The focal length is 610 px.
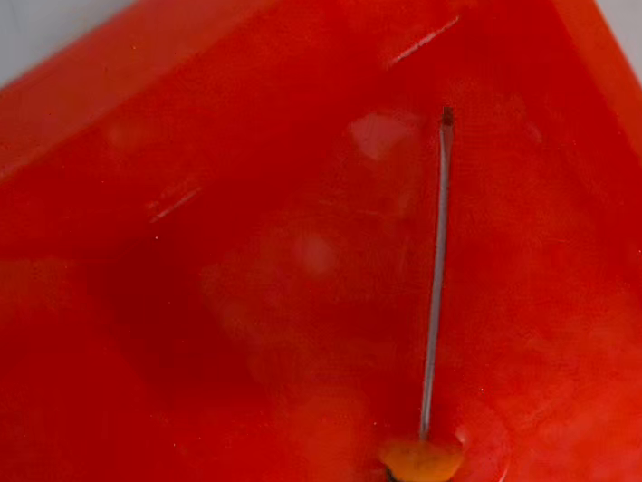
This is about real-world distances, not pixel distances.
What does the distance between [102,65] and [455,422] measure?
0.344 feet

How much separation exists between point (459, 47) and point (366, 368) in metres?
0.080

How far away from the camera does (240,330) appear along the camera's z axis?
0.544 feet

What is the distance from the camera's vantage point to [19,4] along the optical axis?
0.610ft

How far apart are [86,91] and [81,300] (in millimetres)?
66

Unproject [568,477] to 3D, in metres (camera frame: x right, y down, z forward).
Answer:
(0.063, 0.057, 0.145)

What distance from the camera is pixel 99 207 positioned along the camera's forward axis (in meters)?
0.146

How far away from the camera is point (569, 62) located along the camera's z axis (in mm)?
102

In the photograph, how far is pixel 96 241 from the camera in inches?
6.39

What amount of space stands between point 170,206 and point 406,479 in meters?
0.085

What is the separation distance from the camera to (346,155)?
0.159 m

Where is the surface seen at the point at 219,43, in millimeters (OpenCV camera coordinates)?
(-15, -31, 112)

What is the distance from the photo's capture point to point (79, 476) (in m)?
0.138

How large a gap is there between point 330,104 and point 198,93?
4.2 cm

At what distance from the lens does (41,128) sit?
11.6 centimetres

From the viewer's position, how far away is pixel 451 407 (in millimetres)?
152

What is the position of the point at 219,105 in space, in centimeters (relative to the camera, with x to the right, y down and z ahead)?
(-1.8, -2.5, 13.3)

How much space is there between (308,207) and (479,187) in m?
0.044
